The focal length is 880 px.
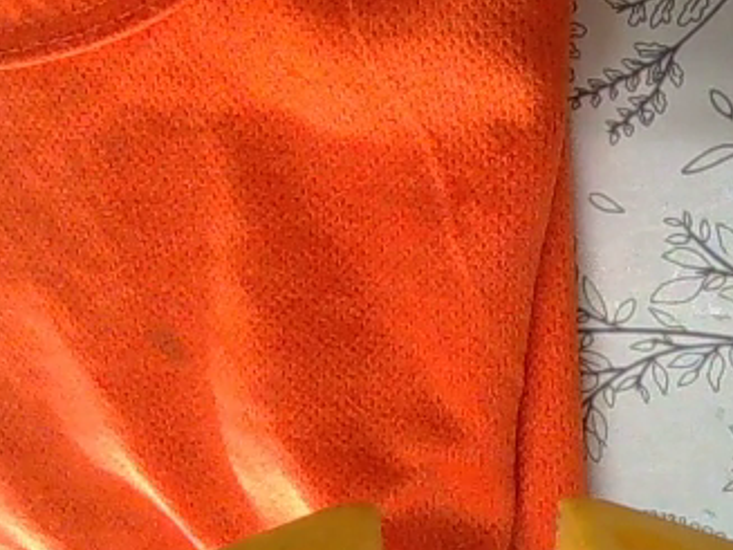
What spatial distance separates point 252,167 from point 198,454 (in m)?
0.061

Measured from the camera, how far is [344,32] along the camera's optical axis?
12.3 centimetres

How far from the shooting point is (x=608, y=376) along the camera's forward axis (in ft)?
0.482

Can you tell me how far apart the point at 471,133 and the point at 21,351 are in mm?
107

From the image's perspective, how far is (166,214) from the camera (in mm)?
154

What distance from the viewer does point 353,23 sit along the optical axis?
122 millimetres

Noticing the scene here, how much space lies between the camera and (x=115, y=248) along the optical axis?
161 millimetres

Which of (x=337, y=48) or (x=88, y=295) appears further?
(x=88, y=295)

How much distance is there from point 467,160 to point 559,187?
1.5 cm

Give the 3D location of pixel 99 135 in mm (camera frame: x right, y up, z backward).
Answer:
(-45, 24, -151)

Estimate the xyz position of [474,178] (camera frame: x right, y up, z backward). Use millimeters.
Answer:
(16, 14, -126)

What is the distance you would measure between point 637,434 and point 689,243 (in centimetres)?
3.8

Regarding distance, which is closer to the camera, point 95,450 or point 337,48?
point 337,48

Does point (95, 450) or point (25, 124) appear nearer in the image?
point (25, 124)

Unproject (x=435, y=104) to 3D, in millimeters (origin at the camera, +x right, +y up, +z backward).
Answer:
(10, 24, -122)

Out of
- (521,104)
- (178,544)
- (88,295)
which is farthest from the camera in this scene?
(178,544)

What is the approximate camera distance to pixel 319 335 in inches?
5.82

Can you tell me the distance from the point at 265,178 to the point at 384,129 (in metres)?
0.024

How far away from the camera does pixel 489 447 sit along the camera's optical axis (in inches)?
5.75

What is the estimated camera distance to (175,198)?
152mm

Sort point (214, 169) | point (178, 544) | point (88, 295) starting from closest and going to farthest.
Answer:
point (214, 169) → point (88, 295) → point (178, 544)

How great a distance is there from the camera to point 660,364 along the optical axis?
0.463 feet

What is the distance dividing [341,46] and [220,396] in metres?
0.071
